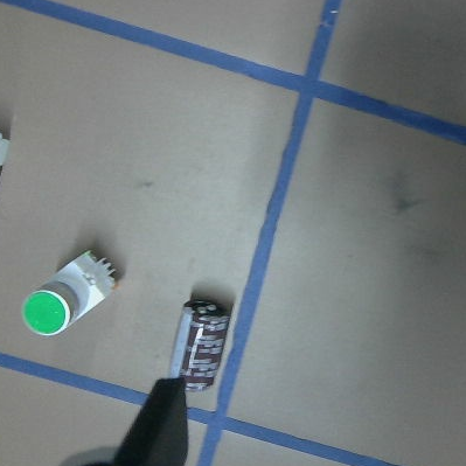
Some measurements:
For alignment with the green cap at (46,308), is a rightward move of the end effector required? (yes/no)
no
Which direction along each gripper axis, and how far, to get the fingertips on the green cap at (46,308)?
left 169 mm, down 30 mm, forward 164 mm
